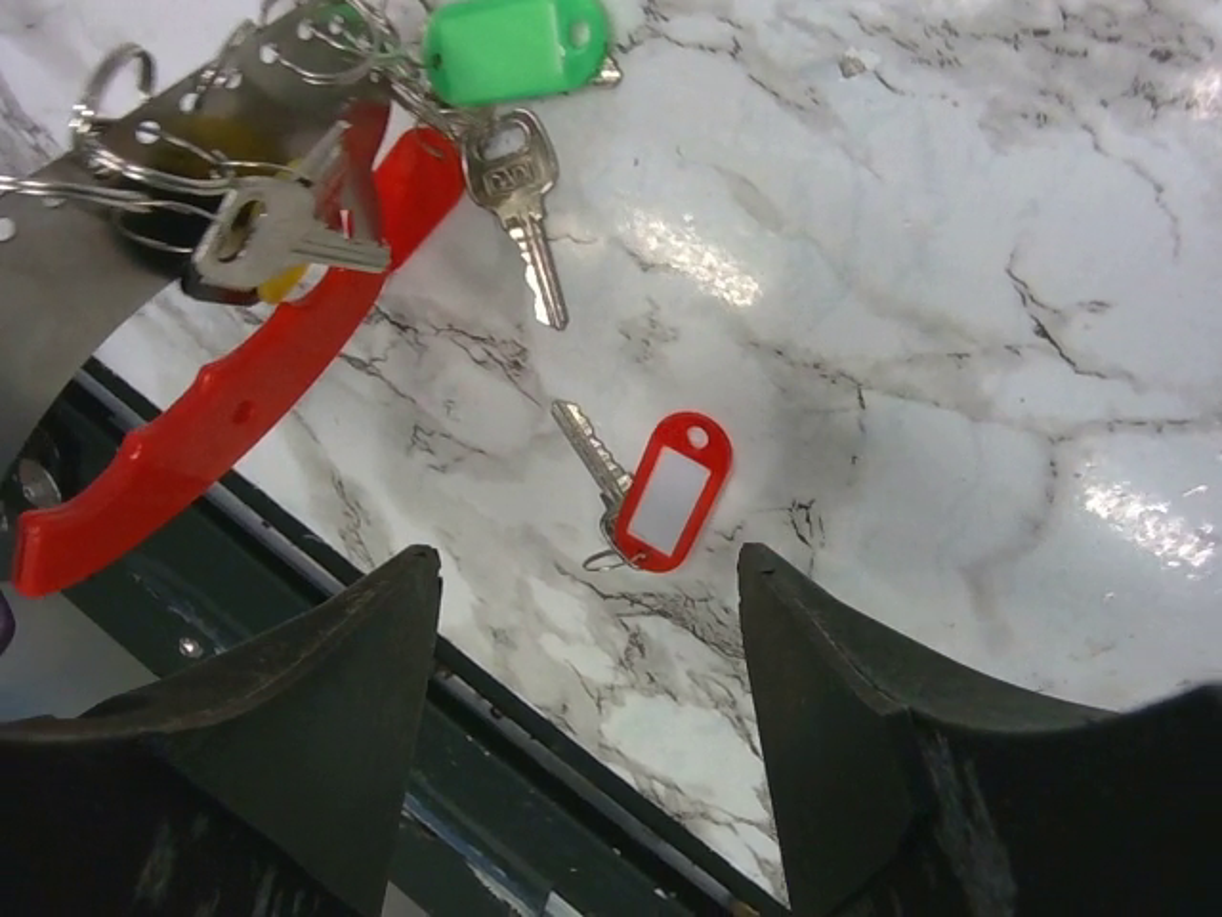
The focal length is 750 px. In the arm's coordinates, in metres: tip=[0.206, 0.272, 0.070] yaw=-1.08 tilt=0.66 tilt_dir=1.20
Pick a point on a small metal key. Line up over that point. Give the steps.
Small metal key: pixel (613, 482)
Where the gripper would land: (690, 463)
Offset right in the picture ≈ -0.022 m
Offset up in the picture ≈ -0.010 m
Picture right, in the arm's axes = (cos(yaw), sin(yaw)) = (cos(-1.08), sin(-1.08)) = (0.471, -0.882)
Picture up, in the arm's axes = (-sin(yaw), cos(yaw)) = (0.882, 0.471)
Move = offset right × picture right + offset up × picture up = -0.022 × (0.471, -0.882) + (-0.010) × (0.882, 0.471) = (-0.019, 0.015) m
New position = tip + move = (0.206, 0.272) + (-0.019, 0.015) = (0.187, 0.287) m
Distance to move = √((-0.019)² + 0.015²) = 0.024 m
Lined up before the move (within 0.02 m)? 0.024 ≥ 0.02, so no
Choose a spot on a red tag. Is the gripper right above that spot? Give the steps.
Red tag: pixel (690, 453)
Where the gripper would land: (690, 463)
Offset right in the picture ≈ 0.000 m
Offset up in the picture ≈ 0.002 m
Picture right, in the arm's axes = (cos(yaw), sin(yaw)) = (cos(-1.08), sin(-1.08)) = (0.471, -0.882)
Picture up, in the arm's axes = (-sin(yaw), cos(yaw)) = (0.882, 0.471)
Move = offset right × picture right + offset up × picture up = 0.000 × (0.471, -0.882) + 0.002 × (0.882, 0.471) = (0.002, 0.001) m
New position = tip + move = (0.206, 0.272) + (0.002, 0.001) = (0.208, 0.273) m
Distance to move = √(0.002² + 0.001²) = 0.002 m
Lined up (within 0.02 m)? 0.002 < 0.02, so yes
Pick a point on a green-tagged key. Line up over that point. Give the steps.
Green-tagged key: pixel (493, 52)
Where the gripper would land: (690, 463)
Offset right in the picture ≈ -0.043 m
Offset up in the picture ≈ 0.097 m
Picture right, in the arm's axes = (cos(yaw), sin(yaw)) = (cos(-1.08), sin(-1.08)) = (0.471, -0.882)
Picture up, in the arm's axes = (-sin(yaw), cos(yaw)) = (0.882, 0.471)
Move = offset right × picture right + offset up × picture up = -0.043 × (0.471, -0.882) + 0.097 × (0.882, 0.471) = (0.065, 0.084) m
New position = tip + move = (0.206, 0.272) + (0.065, 0.084) = (0.271, 0.356) m
Distance to move = √(0.065² + 0.084²) = 0.106 m
Lined up before the move (within 0.02 m)? 0.106 ≥ 0.02, so no
